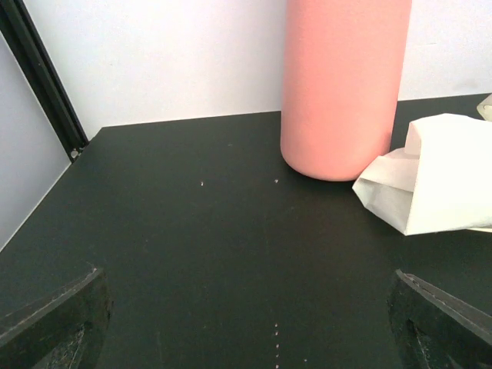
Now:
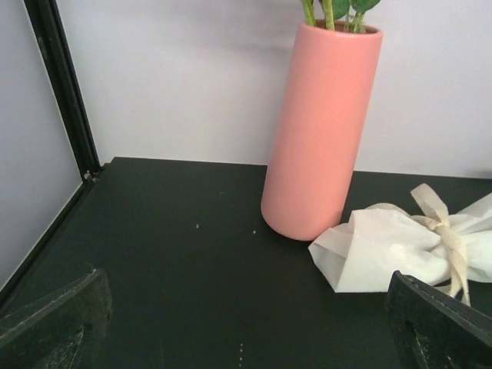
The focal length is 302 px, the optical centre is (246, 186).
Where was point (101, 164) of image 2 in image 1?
[89, 139]
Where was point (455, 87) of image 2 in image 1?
out of view
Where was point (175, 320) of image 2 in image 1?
[179, 302]
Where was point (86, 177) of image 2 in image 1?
[74, 156]
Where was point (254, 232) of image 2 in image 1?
[276, 181]
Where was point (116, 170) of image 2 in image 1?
[103, 140]
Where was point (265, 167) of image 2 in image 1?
[279, 112]
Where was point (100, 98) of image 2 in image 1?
[69, 54]
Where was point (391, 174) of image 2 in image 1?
[440, 98]
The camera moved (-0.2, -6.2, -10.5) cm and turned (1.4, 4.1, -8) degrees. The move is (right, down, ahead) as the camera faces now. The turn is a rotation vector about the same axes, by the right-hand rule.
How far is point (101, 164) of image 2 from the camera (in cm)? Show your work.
In image 1: (89, 139)
Lens distortion: small
Without the rotation = (89, 139) rotated by (-1.4, -4.1, 8) degrees = (69, 121)
Parallax in y = 121 − 164 = -43 px
Pixels from centre = 121 − 186 = -65 px
Depth = (focal length × move down − pixels from centre × move ahead) ÷ parallax = (302 × (-6.2) − (-65) × (-10.5)) ÷ (-43) = (-1872.4 − 682.5) ÷ (-43) = -2554.9 ÷ (-43) = 59.4 cm
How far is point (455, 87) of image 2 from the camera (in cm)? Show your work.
In image 1: out of view, so can't triangulate
Depth ≈ 50.6 cm
